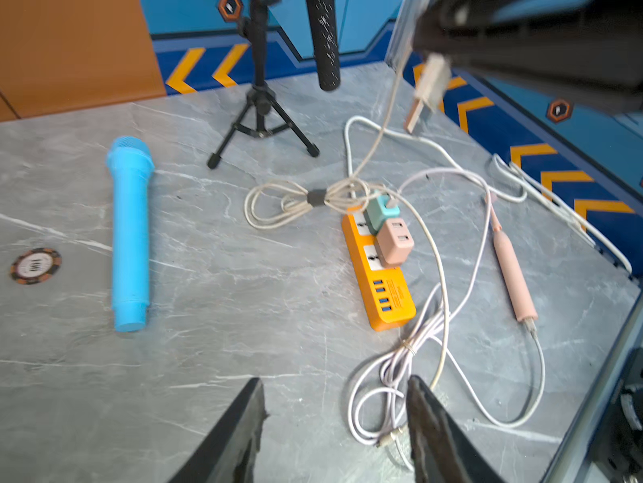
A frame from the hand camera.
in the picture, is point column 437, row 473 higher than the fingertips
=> no
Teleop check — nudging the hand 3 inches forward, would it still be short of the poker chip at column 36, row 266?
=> yes
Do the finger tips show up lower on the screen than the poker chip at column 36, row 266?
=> yes
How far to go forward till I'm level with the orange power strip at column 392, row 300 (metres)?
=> 0.192 metres
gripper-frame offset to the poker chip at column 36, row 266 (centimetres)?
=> left 31.6 centimetres, down 6.7 centimetres, forward 17.8 centimetres
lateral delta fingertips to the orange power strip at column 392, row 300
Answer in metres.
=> right 0.066 metres
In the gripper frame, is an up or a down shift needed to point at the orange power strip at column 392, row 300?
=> down
